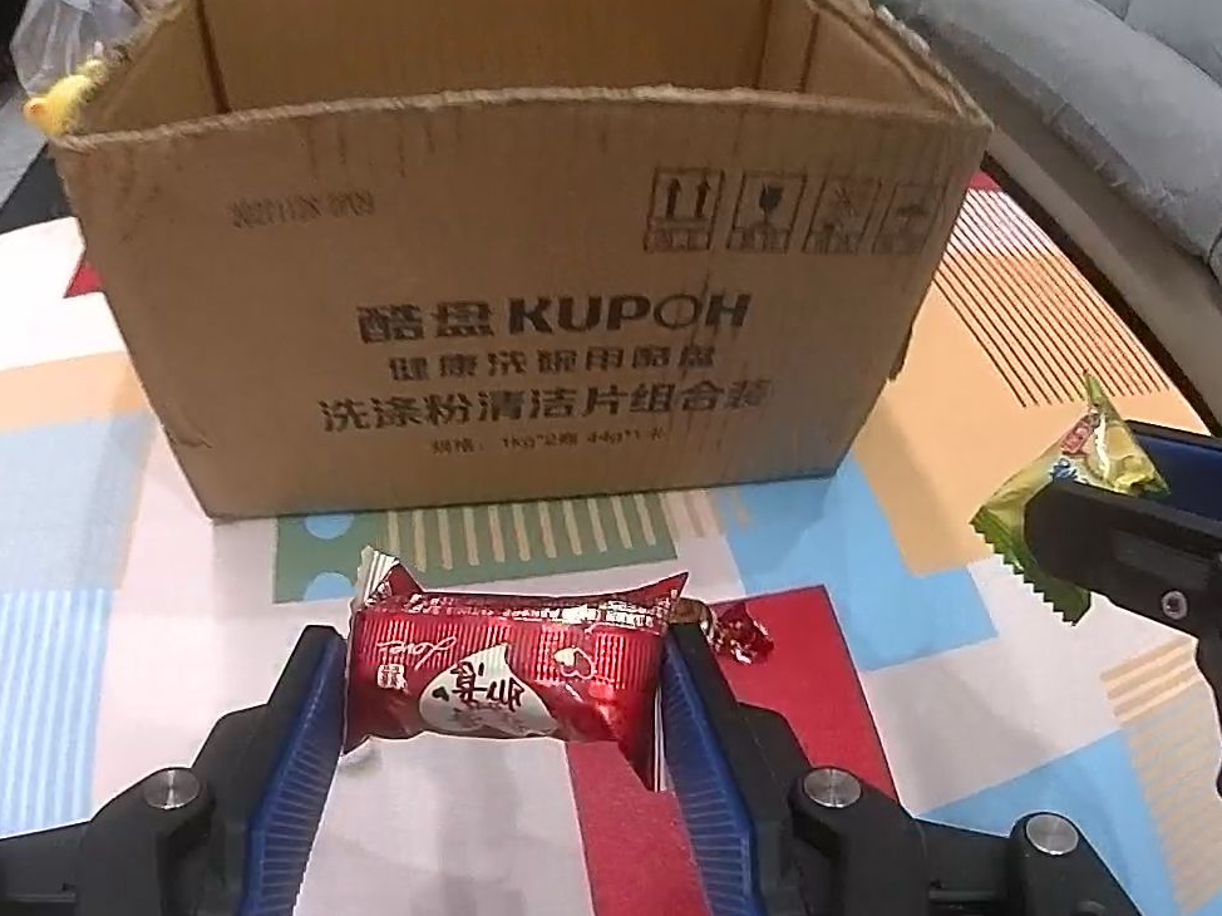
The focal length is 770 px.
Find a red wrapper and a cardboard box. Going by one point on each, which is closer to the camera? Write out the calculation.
Red wrapper: pixel (434, 660), depth: about 11.0 cm
Cardboard box: pixel (442, 225), depth: about 17.0 cm
Compare the depths: 11.0 < 17.0
Closer: red wrapper
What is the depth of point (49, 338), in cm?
33.1
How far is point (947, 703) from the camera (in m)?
0.210
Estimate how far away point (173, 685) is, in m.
0.220
